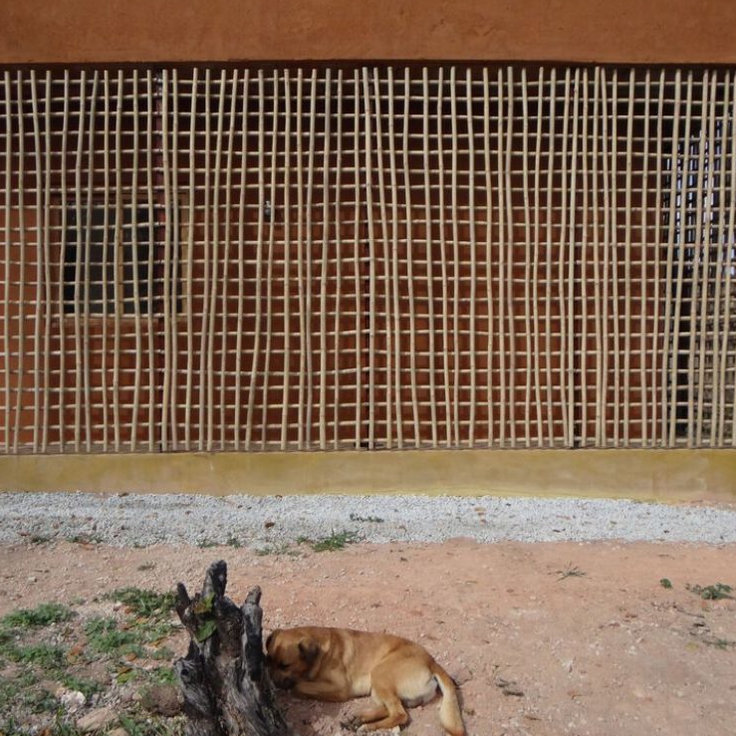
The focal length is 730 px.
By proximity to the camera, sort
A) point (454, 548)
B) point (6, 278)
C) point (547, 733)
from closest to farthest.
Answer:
point (547, 733) → point (454, 548) → point (6, 278)

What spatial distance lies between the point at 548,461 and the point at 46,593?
330cm

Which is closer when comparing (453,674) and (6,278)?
(453,674)

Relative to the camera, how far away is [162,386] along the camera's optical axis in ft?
16.5

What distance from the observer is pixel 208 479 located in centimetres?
503

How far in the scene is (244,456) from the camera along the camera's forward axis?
5046 mm

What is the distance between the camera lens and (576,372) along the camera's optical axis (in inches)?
204

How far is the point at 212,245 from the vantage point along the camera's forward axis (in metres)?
5.01

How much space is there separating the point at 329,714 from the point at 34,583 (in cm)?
174

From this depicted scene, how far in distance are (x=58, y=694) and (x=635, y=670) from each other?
2108 mm

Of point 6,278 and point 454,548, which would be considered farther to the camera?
point 6,278

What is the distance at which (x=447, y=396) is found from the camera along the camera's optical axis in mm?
5065

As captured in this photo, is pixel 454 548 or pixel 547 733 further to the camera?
pixel 454 548

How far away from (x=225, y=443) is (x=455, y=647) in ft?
8.57

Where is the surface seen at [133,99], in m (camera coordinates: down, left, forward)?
(-1.82, 1.58, 4.90)

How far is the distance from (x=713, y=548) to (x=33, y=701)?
363 cm

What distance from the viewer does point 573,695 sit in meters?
2.60

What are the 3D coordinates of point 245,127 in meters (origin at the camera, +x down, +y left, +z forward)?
(-1.62, 0.83, 4.89)

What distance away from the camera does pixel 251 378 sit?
500cm

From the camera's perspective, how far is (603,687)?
2.65 metres

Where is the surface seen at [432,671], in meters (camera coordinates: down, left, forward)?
(1.06, -0.23, 2.53)

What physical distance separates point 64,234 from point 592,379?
3.83m

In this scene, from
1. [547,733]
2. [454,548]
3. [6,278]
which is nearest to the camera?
[547,733]
